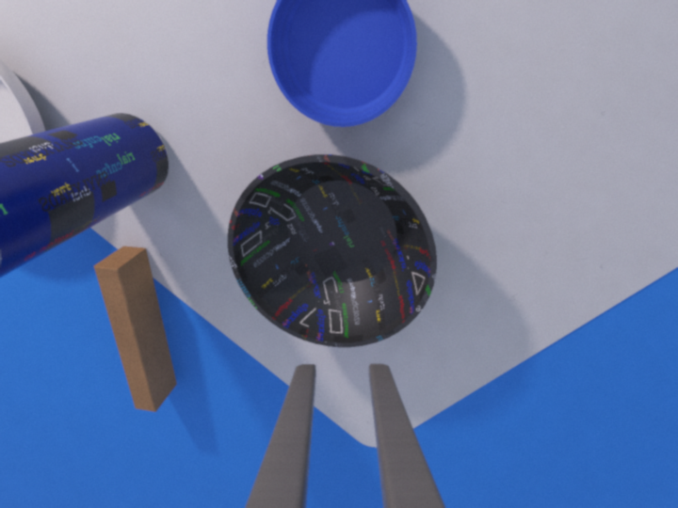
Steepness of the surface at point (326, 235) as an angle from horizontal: 0 deg
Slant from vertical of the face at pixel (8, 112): 90 deg
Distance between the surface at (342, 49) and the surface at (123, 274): 0.20 m
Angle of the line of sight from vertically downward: 29 deg
